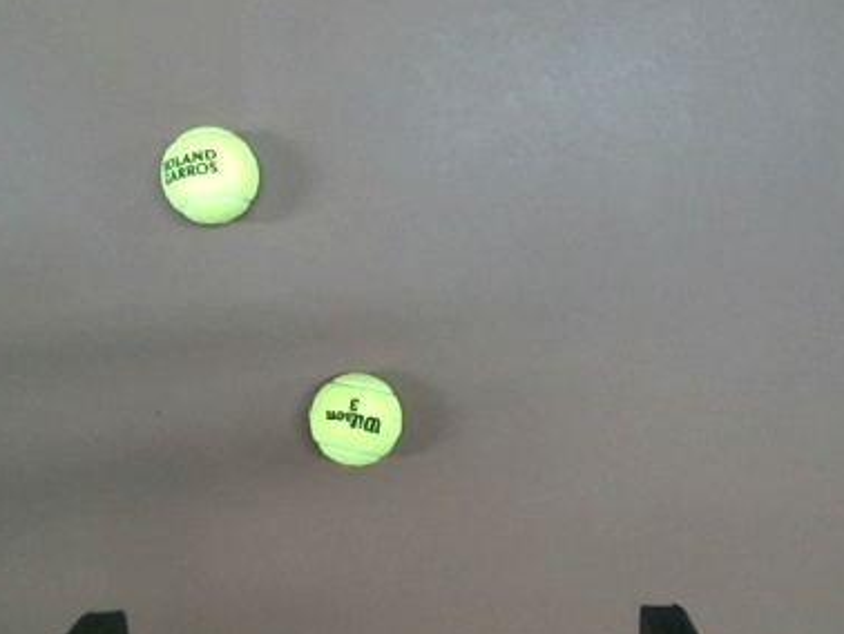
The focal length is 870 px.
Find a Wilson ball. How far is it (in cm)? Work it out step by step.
Position in the image: (353, 418)
Opposite edges: (307, 419), (403, 419)
Size in pixels = 403 - 307 = 96 px
Physical size ≈ 6.9 cm
Distance = focal length * physical size / size in pixels = 870 * 6.9 / 96 = 62.5 cm
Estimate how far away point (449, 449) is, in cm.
68.4
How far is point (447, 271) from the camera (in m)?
0.663
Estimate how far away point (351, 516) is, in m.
0.693
